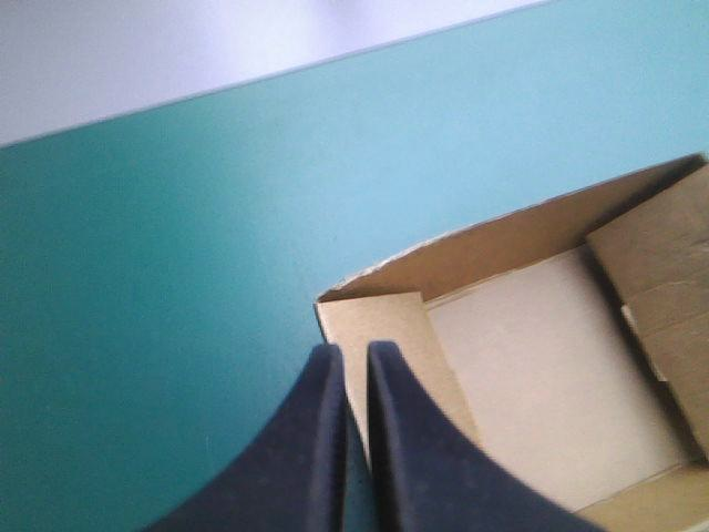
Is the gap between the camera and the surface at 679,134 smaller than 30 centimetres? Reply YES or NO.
NO
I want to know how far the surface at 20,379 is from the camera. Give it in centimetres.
44 centimetres
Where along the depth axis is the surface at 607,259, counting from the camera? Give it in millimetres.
430 millimetres
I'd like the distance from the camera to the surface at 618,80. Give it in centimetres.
54 centimetres
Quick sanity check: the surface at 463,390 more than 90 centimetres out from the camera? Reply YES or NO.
NO
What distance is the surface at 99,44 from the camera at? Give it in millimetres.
580 millimetres
